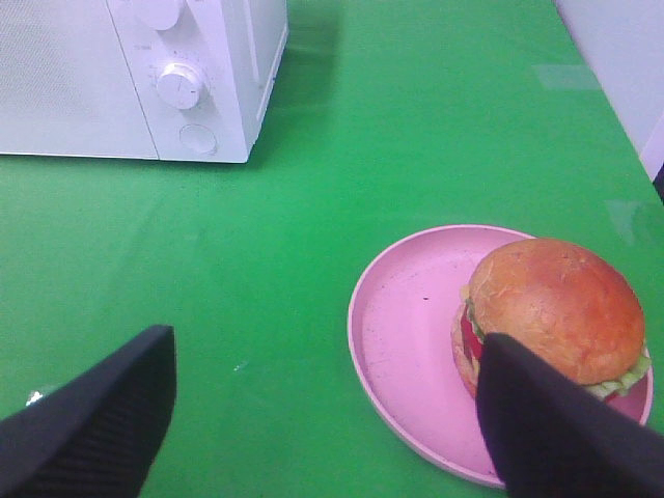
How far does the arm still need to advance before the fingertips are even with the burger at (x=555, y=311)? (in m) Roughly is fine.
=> 0.16 m
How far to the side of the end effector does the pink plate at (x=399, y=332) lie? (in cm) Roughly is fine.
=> Right by 6 cm
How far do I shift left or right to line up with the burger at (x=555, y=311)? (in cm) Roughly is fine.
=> Right by 13 cm
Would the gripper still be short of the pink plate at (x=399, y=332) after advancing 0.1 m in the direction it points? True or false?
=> True
